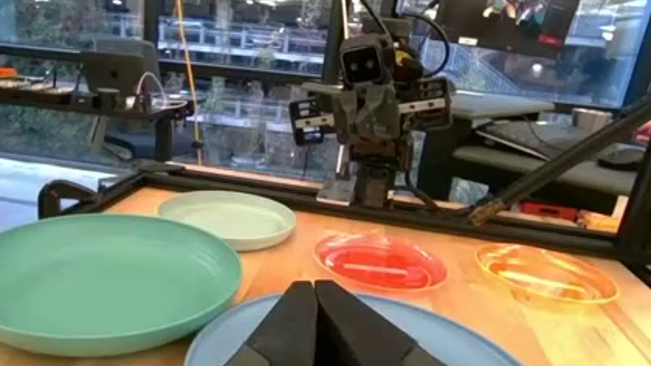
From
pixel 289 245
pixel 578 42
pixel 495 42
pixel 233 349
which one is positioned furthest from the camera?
pixel 578 42

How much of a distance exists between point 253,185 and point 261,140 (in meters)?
2.667

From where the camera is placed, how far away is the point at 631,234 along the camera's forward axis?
2.372ft

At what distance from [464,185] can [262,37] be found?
2.532 meters

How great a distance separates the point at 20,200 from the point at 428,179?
8.545ft

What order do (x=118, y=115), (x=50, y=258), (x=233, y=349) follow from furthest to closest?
(x=118, y=115) > (x=50, y=258) > (x=233, y=349)

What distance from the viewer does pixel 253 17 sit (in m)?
3.290

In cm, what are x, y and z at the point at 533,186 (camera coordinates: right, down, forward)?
(28.0, 0.7, 72.3)

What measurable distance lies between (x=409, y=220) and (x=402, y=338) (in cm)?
67.8

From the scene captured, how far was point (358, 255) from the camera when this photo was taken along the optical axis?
61.9 cm

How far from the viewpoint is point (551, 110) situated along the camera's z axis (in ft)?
4.708

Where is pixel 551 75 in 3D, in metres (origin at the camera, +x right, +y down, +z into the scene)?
(1.297, -0.622, 3.137)

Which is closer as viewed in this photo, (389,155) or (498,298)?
(498,298)

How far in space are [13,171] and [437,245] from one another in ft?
11.412

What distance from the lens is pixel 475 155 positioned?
105.1 centimetres

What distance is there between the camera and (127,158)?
2805 millimetres

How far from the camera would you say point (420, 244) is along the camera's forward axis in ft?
2.259

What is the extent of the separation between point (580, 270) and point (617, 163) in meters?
0.429

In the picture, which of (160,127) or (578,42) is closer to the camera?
(160,127)

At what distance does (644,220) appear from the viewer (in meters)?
0.713

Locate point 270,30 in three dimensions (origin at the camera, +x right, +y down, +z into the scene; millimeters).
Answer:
(-368, -990, 3305)

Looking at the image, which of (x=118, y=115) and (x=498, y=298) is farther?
(x=118, y=115)

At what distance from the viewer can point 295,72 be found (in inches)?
132.15
